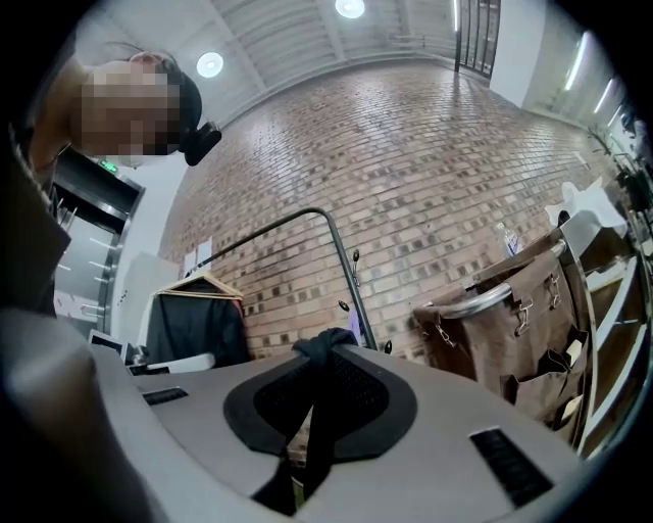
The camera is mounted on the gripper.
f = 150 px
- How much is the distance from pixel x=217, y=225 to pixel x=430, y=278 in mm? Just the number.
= 1531
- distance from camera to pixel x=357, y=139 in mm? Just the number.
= 976
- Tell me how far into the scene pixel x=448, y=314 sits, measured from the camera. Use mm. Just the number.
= 242
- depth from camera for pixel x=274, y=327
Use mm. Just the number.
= 732
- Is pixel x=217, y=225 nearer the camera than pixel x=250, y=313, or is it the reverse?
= pixel x=250, y=313
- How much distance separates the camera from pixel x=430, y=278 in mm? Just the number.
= 597
